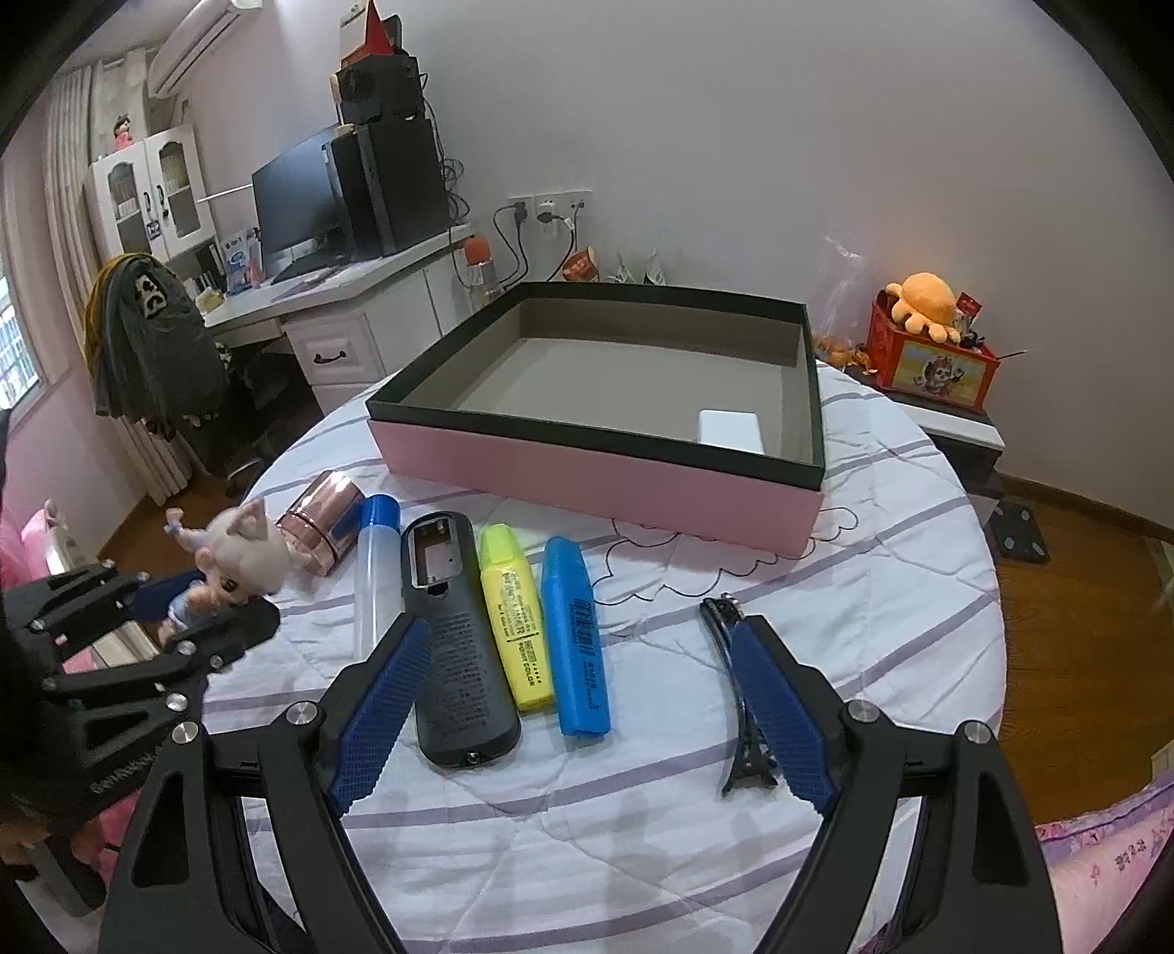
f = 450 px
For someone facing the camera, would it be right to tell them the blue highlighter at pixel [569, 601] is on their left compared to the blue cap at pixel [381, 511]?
yes
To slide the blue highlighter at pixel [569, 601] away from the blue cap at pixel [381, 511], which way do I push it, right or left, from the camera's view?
right
